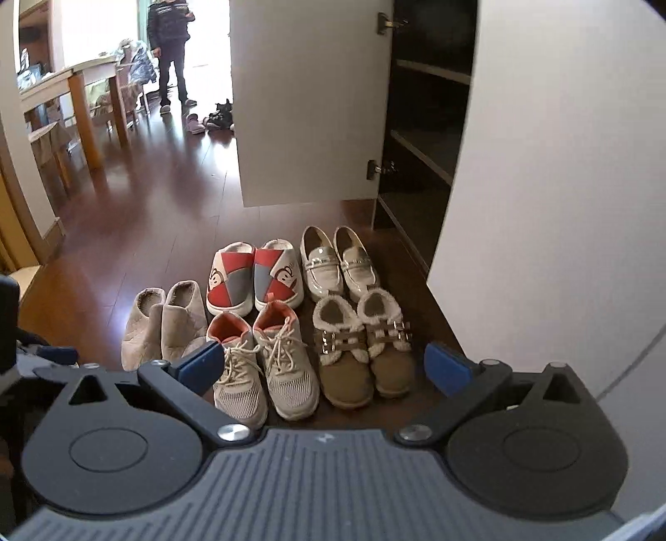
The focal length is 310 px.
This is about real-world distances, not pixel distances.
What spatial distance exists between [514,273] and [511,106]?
0.226 meters

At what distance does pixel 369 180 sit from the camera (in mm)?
849

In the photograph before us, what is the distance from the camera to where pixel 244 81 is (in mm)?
610

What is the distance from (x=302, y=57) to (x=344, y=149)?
0.893ft

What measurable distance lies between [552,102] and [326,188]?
0.650 m

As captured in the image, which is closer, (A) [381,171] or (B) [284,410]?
(B) [284,410]

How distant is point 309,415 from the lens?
19.59 inches

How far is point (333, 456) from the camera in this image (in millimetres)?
50

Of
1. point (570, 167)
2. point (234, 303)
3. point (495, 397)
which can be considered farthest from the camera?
point (234, 303)

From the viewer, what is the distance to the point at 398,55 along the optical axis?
0.624 meters

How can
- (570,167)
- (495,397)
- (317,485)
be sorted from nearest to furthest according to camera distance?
(317,485)
(495,397)
(570,167)

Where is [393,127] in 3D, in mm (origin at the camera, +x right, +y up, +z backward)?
(189, 382, -757)

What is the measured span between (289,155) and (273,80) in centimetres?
20.3

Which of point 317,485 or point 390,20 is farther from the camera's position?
point 390,20

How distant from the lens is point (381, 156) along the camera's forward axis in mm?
807

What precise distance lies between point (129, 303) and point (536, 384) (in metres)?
0.882

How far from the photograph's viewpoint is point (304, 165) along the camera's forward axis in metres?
0.784

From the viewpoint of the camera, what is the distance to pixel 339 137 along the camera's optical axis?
75.3 centimetres

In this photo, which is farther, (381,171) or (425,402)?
(381,171)

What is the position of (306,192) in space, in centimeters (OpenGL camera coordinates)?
(-4.4, 21.2, -83.8)

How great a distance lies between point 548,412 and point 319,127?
2.559ft

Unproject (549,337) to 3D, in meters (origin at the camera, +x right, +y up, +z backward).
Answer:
(0.282, -0.084, -0.303)

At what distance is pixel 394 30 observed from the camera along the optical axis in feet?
1.903
